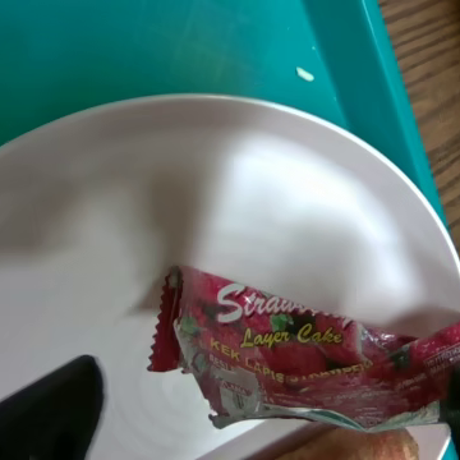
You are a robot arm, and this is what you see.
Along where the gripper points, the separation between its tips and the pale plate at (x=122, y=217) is 0.045 meters.
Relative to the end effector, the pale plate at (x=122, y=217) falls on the left.
